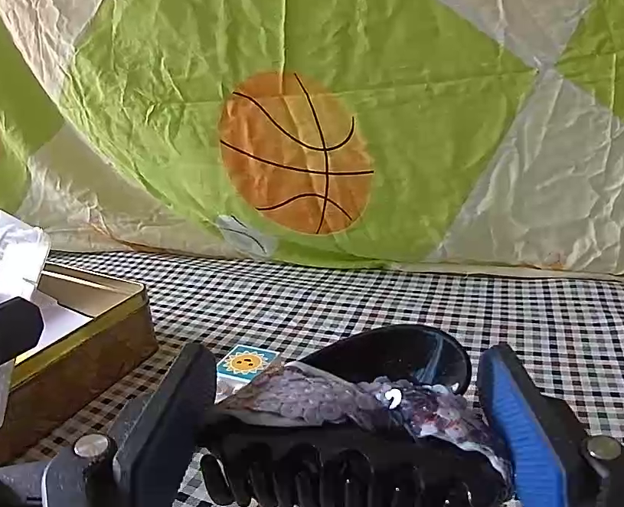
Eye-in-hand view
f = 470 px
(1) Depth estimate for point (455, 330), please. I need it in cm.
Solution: 36.6 centimetres.
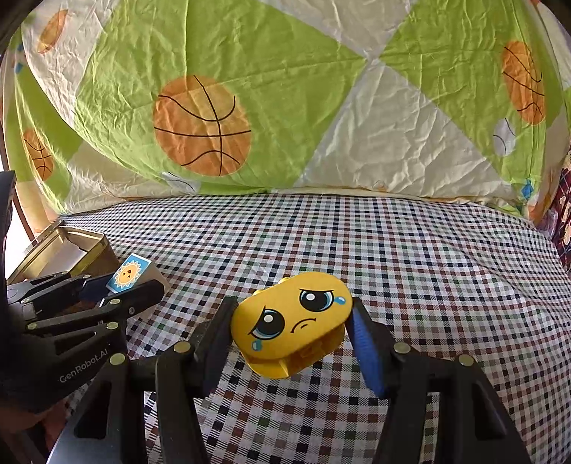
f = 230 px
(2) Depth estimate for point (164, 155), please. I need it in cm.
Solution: 31.7 centimetres.
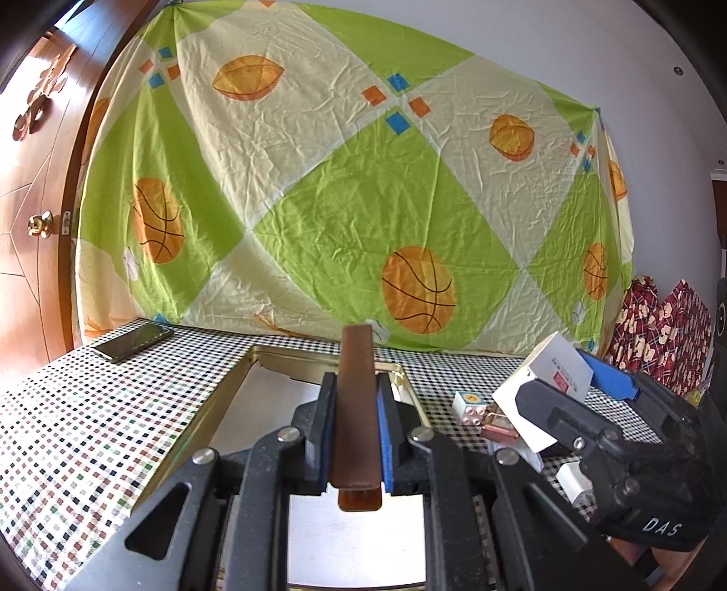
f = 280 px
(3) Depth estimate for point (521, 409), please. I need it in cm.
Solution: 10.1 centimetres.
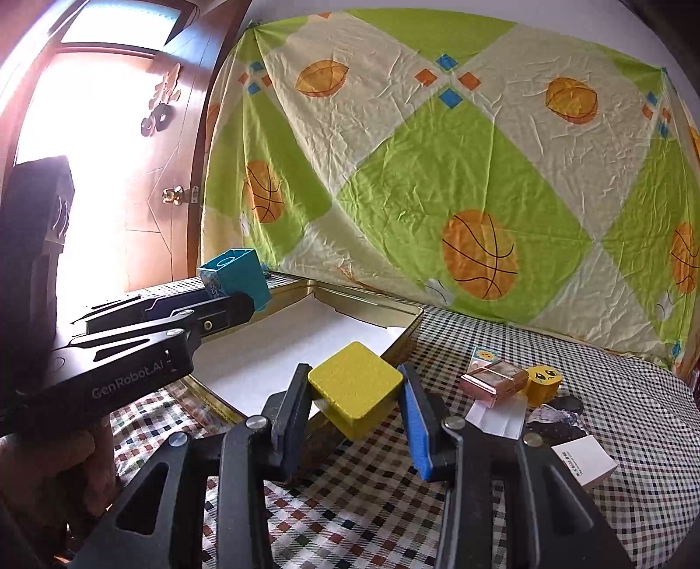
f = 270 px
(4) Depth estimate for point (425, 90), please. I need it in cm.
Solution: 40.2 centimetres.
